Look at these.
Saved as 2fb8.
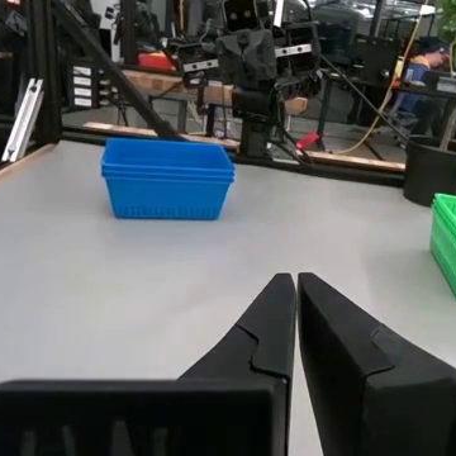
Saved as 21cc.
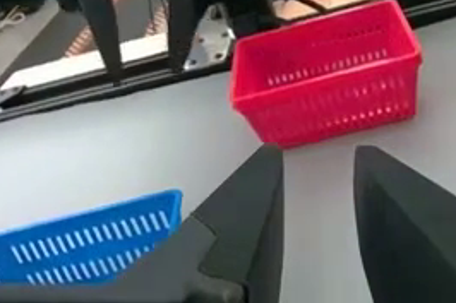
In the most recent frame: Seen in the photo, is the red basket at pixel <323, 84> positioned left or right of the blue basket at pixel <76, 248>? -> Right
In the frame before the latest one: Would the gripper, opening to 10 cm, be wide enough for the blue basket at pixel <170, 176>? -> No
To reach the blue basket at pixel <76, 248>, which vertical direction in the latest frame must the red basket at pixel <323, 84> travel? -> Down
